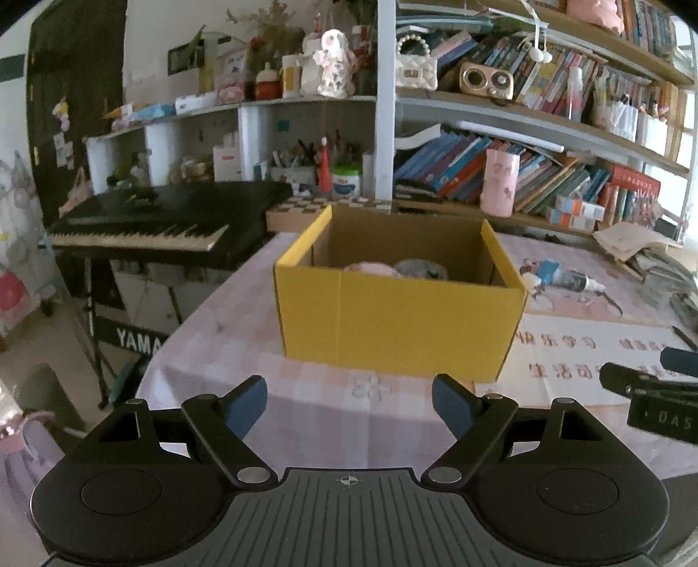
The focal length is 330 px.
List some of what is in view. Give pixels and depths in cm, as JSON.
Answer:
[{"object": "black keyboard", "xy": [165, 218], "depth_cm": 71.8}, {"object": "yellow cardboard box", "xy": [398, 322], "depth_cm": 29.9}]

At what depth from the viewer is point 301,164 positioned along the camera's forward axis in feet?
2.977

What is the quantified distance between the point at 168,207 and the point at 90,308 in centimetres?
63.0

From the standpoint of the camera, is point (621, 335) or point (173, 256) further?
point (173, 256)

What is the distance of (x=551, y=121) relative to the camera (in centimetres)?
59.2

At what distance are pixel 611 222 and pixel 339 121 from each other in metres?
0.917

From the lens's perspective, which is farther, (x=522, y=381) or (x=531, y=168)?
(x=531, y=168)

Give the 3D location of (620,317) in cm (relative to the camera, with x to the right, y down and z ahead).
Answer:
(47.4, 3.1, 42.9)

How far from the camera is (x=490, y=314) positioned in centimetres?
27.6

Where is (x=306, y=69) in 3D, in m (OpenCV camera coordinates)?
(-0.100, -0.516, 0.591)

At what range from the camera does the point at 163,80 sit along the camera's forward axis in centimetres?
87.8

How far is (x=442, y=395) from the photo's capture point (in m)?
0.124

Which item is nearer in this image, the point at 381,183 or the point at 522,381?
the point at 522,381

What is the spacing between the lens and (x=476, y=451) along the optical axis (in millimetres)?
66

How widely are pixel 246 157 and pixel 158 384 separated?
28.55 inches

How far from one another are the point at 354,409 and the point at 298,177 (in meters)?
0.786

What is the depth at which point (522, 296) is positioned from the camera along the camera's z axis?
0.858 ft

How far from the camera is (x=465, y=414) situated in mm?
102
